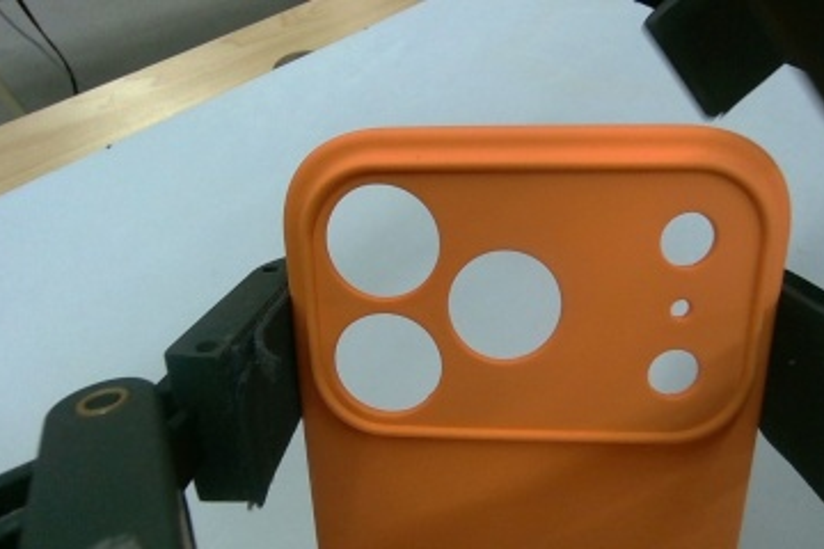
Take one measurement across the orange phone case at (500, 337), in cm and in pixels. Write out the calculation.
True size ≈ 7.7 cm
Opposite edges: (298, 337), (770, 337)
Size in the image = 770 − 298 = 472 px
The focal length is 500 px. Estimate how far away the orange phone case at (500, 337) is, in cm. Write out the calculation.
Distance from the camera = focal length × true size / size in the image = 500 × 7.7 / 472 = 8.2 cm
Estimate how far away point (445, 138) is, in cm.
7.3
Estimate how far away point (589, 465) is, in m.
0.085
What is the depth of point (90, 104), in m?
0.357
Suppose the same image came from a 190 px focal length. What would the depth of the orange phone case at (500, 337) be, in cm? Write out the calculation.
Distance from the camera = focal length × true size / size in the image = 190 × 7.7 / 472 = 3.1 cm
